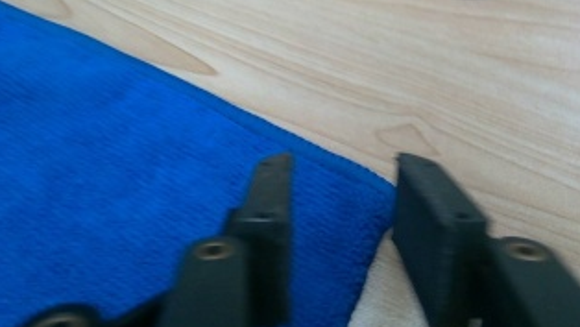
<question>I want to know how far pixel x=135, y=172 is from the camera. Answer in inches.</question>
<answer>5</answer>
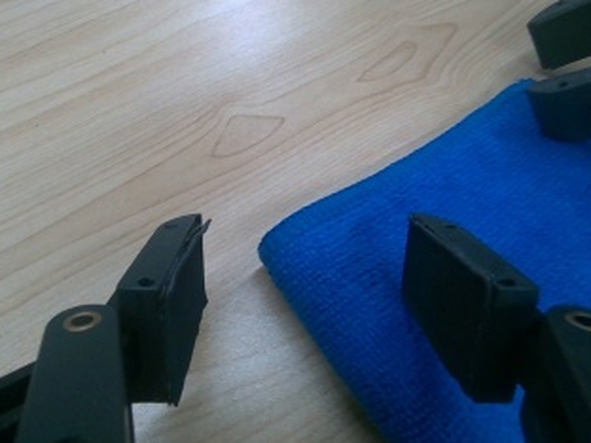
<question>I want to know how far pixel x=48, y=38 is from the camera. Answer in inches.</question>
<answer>6</answer>
